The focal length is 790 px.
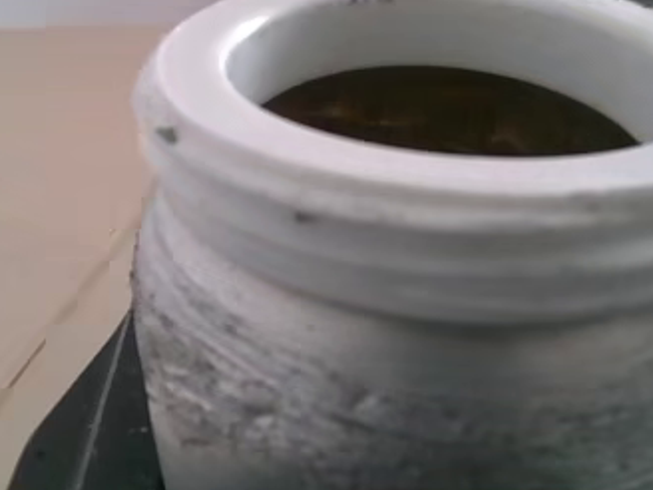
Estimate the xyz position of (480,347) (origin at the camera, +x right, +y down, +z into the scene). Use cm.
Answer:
(1.1, 0.7, 5.7)

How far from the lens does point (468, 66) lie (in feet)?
0.22

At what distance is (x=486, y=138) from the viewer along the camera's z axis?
71mm

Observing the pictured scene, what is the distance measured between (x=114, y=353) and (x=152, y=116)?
0.03 m

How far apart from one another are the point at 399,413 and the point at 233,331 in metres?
0.01

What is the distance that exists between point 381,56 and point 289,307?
2.5 centimetres

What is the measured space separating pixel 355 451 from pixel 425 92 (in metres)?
0.03

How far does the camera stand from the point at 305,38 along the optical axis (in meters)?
0.07

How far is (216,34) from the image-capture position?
2.37 inches

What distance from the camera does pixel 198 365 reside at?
2.25 inches

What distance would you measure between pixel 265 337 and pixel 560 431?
23mm

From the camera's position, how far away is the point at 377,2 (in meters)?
0.07

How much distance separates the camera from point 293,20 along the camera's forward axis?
63mm

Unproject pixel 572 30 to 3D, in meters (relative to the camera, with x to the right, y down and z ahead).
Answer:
(0.020, -0.017, 0.064)

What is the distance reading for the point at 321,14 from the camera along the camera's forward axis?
0.06m

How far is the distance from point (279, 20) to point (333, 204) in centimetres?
1.8

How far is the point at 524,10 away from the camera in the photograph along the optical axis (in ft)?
0.21

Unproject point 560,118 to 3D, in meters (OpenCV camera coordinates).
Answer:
(0.020, -0.011, 0.068)
